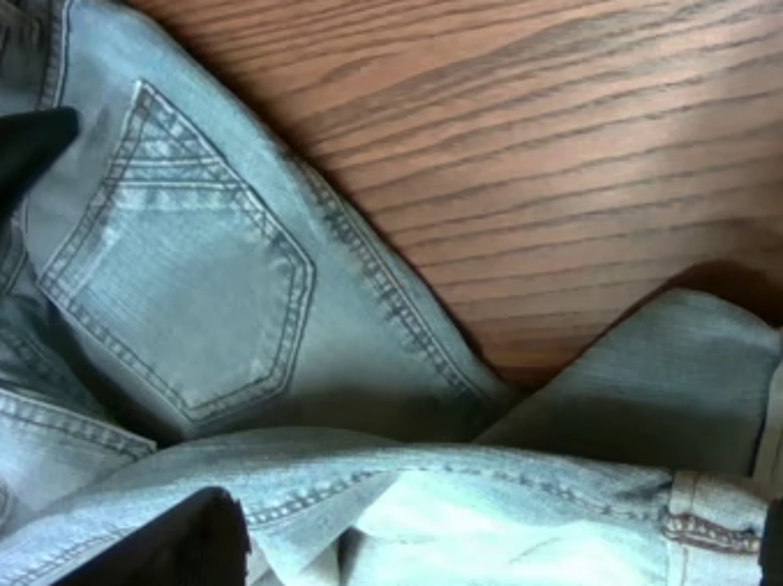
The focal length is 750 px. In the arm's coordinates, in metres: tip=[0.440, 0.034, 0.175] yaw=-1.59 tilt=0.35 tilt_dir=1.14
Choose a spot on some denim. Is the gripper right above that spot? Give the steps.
Denim: pixel (192, 340)
Where the gripper would land: (672, 218)
Error right in the image ≈ -0.218 m
Error up in the image ≈ -0.079 m
Image right, in the arm's axes = (cos(yaw), sin(yaw)) = (cos(-1.59), sin(-1.59)) = (-0.019, -1.000)
Image up, in the arm's axes = (-sin(yaw), cos(yaw)) = (1.000, -0.019)
Move = error right · image right + error up · image up = -0.218 · (-0.019, -1.000) + (-0.079) · (1.000, -0.019) = (-0.075, 0.220) m
New position = tip + move = (0.440, 0.034) + (-0.075, 0.220) = (0.365, 0.254) m
Distance to move = √((-0.075)² + 0.220²) = 0.232 m
Lined up (within 0.02 m)? 0.232 ≥ 0.02, so no
